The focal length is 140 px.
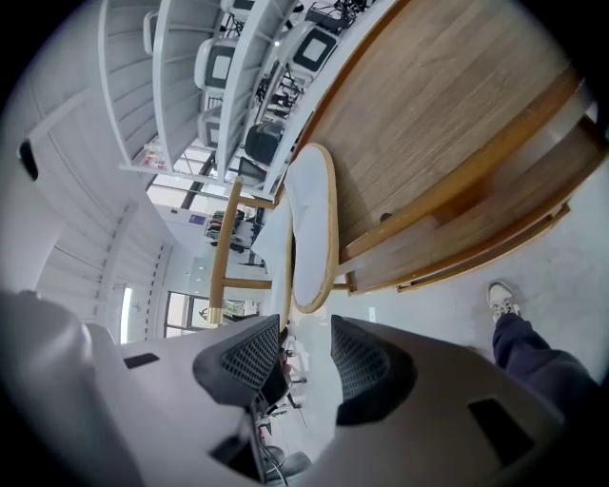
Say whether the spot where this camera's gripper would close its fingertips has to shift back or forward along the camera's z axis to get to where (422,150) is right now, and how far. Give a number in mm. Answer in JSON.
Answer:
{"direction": "back", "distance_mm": 40}

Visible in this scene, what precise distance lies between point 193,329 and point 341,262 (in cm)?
449.1

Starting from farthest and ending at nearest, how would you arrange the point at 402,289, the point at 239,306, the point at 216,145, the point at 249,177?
1. the point at 239,306
2. the point at 249,177
3. the point at 216,145
4. the point at 402,289

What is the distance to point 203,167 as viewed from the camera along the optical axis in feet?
14.743

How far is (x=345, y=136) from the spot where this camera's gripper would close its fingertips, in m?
0.200

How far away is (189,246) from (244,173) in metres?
3.100

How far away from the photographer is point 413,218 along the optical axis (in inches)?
2.64

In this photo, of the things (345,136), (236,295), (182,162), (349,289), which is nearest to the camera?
(345,136)

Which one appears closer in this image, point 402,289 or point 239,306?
point 402,289

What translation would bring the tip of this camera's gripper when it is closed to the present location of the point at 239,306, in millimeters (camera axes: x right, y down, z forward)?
(-1744, 1604, 3505)

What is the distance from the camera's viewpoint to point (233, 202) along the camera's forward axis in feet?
1.131

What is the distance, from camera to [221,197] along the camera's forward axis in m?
4.289

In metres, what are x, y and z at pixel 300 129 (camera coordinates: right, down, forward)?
(-0.015, -0.622, 0.644)

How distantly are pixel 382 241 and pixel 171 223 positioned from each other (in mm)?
4881

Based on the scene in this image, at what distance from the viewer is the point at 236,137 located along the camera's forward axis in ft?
3.095

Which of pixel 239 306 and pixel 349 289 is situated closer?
pixel 349 289

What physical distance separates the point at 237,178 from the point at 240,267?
11.309 ft

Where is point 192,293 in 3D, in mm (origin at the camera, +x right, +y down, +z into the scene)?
(-2505, 1066, 2723)

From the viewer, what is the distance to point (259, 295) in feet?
11.092

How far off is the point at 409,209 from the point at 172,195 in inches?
222.55

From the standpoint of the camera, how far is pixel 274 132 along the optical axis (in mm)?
890

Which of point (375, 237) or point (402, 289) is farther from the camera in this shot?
point (402, 289)

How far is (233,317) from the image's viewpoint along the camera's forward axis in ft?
5.315

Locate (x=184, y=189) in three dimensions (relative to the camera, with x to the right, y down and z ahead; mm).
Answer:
(-3863, -1851, 3721)

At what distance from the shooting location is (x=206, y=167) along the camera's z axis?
4.558 meters

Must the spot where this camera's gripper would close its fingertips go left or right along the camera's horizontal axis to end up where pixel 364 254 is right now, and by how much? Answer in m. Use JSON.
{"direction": "right", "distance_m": 0.055}

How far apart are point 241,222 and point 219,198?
4.410 ft
